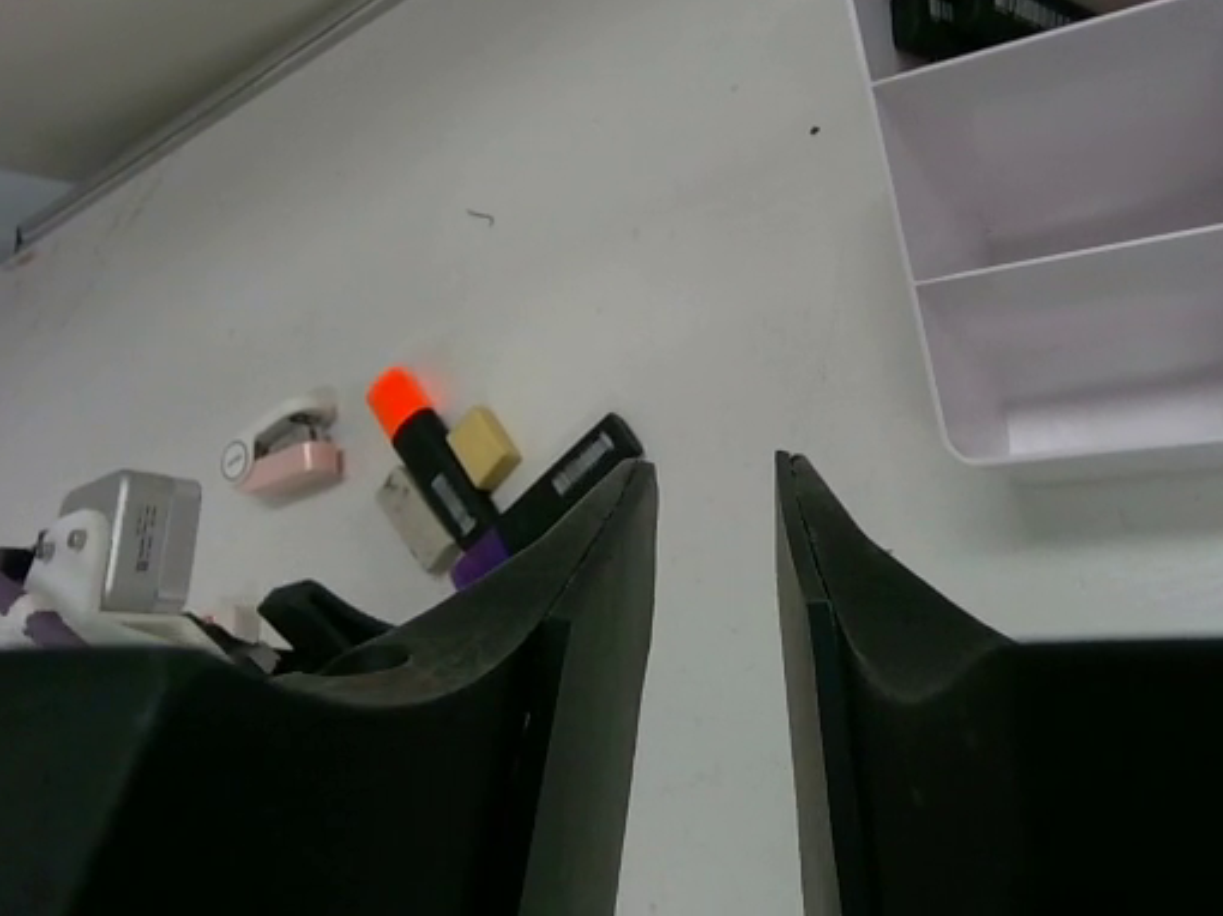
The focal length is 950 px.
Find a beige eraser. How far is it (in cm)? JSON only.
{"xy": [485, 449], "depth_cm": 42.8}
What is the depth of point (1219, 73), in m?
0.247
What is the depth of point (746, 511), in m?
0.372
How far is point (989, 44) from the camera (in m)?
0.271
